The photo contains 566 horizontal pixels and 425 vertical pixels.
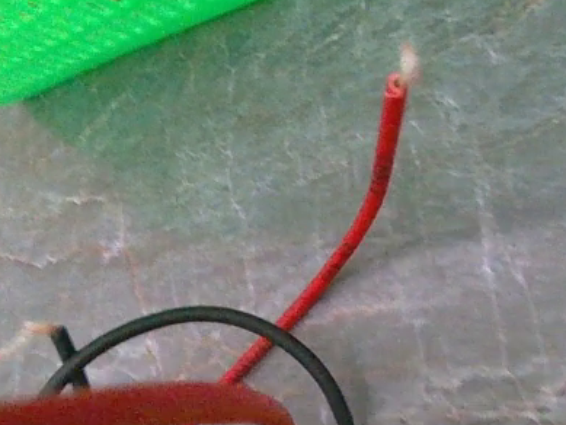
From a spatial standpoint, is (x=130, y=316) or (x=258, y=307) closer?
(x=258, y=307)

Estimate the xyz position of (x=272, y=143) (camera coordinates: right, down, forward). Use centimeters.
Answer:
(-0.2, -1.7, 14.2)

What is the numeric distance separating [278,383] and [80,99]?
0.145 meters

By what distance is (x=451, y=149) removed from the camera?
109 millimetres

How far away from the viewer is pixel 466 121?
0.109 meters

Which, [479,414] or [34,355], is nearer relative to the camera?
[479,414]

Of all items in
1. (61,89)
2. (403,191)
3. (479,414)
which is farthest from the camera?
(61,89)

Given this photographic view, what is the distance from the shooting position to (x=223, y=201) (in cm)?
14.8

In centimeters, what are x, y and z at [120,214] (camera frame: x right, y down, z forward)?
(-5.0, 0.1, 17.9)

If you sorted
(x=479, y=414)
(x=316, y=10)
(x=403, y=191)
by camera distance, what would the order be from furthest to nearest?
(x=316, y=10), (x=403, y=191), (x=479, y=414)

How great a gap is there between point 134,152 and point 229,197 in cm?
5.1

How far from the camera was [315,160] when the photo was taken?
131mm

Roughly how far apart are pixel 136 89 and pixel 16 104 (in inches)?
3.67

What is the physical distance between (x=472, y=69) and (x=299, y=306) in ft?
0.193

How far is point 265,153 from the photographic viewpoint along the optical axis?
0.143 metres

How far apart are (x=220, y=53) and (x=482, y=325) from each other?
11.0cm

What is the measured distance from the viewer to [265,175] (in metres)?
0.141

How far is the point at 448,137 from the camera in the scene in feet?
0.361

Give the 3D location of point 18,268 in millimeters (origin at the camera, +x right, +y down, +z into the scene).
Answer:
(-98, 21, 215)

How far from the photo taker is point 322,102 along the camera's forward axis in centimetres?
13.5

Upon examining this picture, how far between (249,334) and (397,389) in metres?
0.041

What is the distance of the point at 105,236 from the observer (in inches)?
7.13

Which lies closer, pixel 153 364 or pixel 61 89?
pixel 153 364
